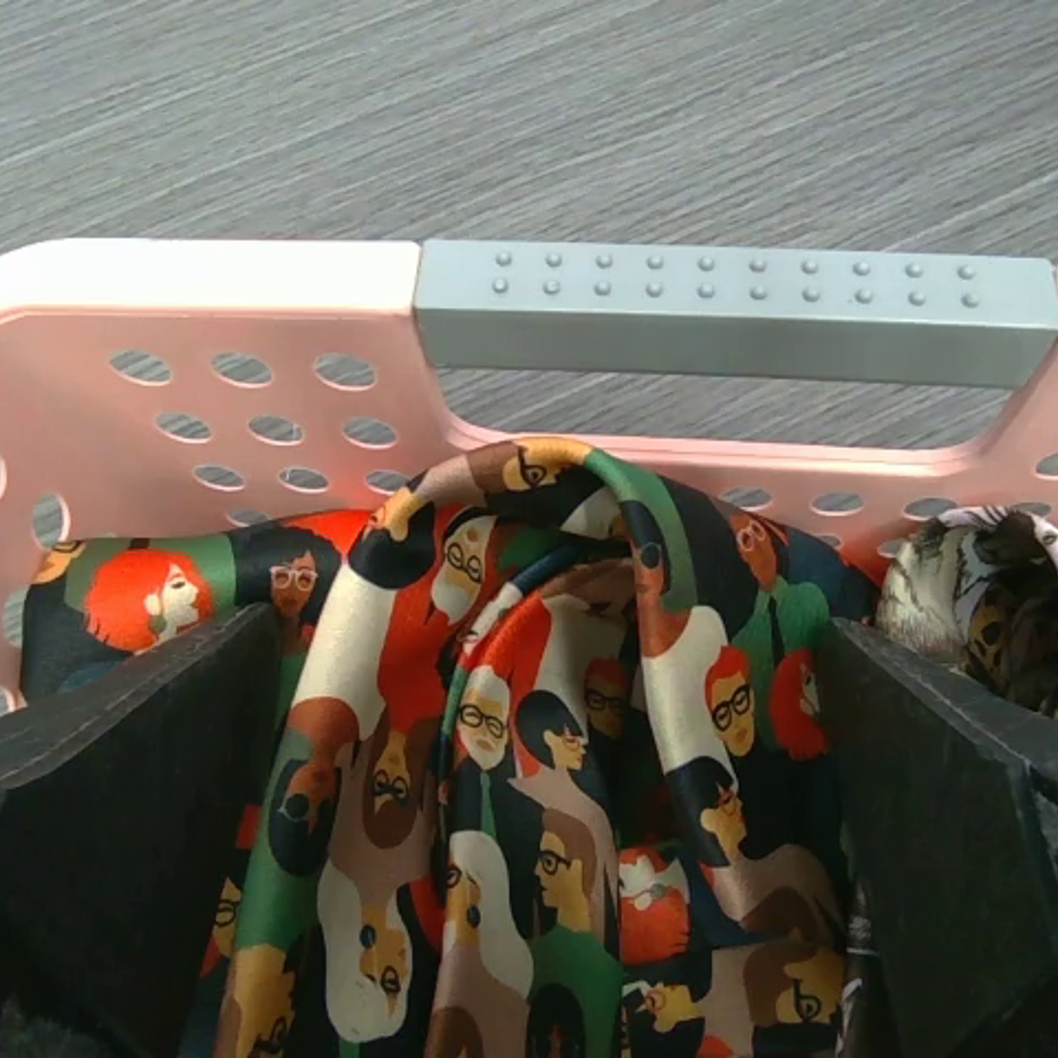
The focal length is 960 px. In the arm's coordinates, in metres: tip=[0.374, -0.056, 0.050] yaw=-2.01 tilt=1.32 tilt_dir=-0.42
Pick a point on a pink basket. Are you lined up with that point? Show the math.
Pink basket: at (170, 285)
Going straight down, the gripper lands at: (538, 639)
Error right in the picture: about -0.044 m
Error up in the picture: about 0.032 m
Picture right, in the arm's axes = (cos(yaw), sin(yaw)) = (cos(-2.01), sin(-2.01)) = (-0.425, -0.905)
Picture up, in the arm's axes = (-sin(yaw), cos(yaw)) = (0.905, -0.425)
Move = error right * picture right + error up * picture up = -0.044 * (-0.425, -0.905) + 0.032 * (0.905, -0.425) = (0.048, 0.026) m
Goal = tip + move = (0.374, -0.056) + (0.048, 0.026) = (0.422, -0.030) m
Length of the move = sqrt(0.048^2 + 0.026^2) = 0.055 m
Lined up (within 0.02 m)? 0.055 >= 0.02, so no
